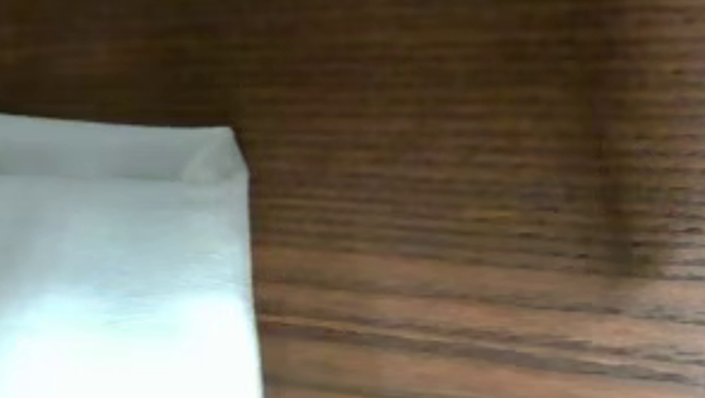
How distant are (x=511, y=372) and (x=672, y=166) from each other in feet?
0.141

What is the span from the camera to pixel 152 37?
5.09 inches

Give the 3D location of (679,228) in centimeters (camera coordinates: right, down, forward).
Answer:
(4.8, 0.4, 11.3)

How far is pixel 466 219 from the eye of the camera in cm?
12.3

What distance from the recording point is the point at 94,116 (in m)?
0.138

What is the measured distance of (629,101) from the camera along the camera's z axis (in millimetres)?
110

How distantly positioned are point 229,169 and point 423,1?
0.141 feet

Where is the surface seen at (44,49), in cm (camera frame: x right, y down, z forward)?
(-5.4, -2.6, 13.7)

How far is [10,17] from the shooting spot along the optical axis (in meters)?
0.136

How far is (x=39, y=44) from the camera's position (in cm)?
13.7

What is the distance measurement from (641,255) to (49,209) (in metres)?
0.101

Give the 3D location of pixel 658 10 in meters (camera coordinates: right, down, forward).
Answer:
(0.041, -0.026, 0.104)

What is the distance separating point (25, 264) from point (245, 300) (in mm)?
42

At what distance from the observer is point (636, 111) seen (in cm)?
11.0

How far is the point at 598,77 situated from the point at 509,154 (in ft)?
0.056

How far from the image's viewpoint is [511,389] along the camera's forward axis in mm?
131

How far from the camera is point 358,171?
12.6 cm

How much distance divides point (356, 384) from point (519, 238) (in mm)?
42
